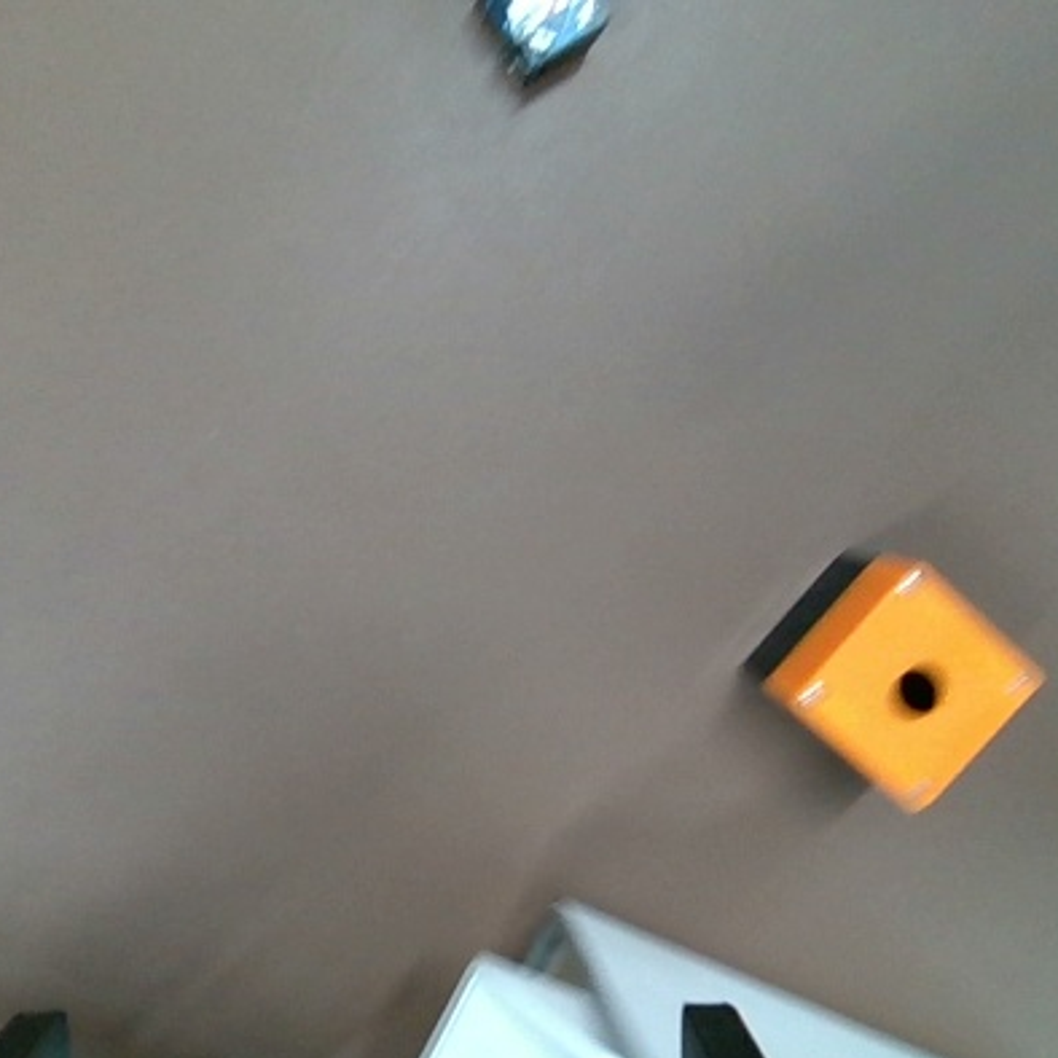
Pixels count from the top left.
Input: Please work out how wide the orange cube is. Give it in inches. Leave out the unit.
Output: 3.9
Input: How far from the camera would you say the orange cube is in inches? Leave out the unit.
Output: 16.4
